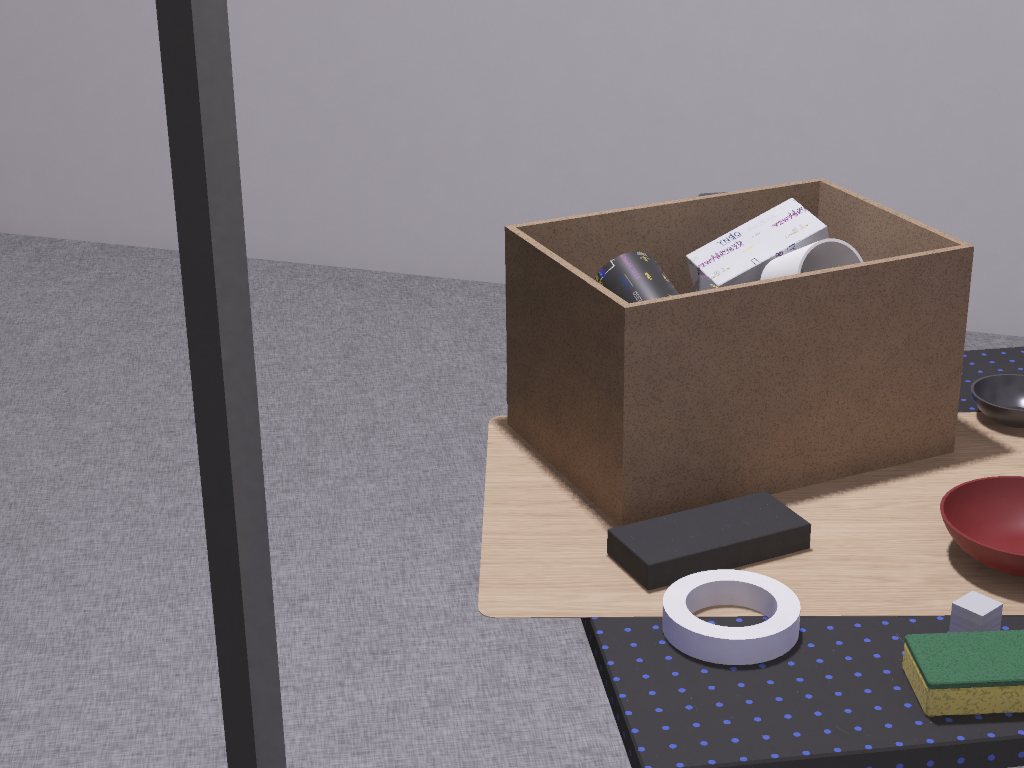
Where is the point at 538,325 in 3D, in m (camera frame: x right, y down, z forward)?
(0.026, -0.058, 1.692)

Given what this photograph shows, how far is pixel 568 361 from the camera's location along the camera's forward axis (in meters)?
1.641

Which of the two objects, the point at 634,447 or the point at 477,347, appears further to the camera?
the point at 477,347

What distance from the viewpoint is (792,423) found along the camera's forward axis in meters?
1.636

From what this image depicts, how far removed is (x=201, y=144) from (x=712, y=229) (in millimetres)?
901

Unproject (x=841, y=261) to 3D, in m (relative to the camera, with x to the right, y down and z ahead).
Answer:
(0.324, -0.121, 1.685)

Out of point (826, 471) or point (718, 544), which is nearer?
point (718, 544)

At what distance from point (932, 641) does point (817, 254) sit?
48.0cm

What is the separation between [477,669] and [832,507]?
1500 millimetres

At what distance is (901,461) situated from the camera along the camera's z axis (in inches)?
67.42

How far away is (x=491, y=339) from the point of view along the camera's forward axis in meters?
4.480

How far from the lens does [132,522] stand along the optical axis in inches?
140.23

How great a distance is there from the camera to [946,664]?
1.322 metres

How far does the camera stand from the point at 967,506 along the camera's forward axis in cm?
157.4

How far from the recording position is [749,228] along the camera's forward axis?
176.6 centimetres

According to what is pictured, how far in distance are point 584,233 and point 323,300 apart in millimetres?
3067

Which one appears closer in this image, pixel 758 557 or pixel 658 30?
pixel 758 557

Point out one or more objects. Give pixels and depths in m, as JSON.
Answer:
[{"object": "box", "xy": [707, 539], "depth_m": 1.520}]
